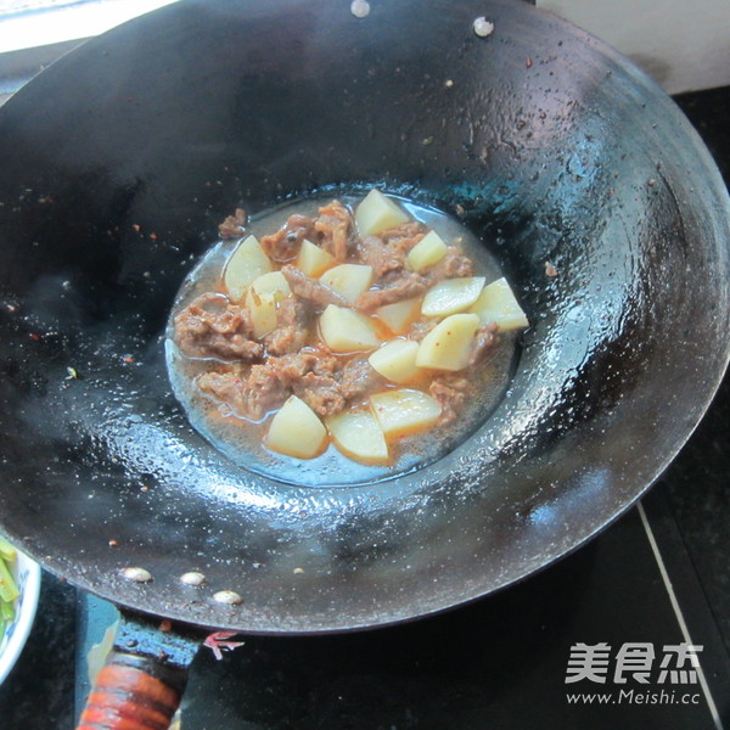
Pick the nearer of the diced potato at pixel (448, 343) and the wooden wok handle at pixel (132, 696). The wooden wok handle.
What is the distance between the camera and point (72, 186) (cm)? About 51.9 cm.
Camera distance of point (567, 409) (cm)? About 47.9 cm.
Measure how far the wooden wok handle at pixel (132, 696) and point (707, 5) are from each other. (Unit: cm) roughly 43.9 cm
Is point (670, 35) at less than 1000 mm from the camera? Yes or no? yes
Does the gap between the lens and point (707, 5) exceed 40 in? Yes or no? no
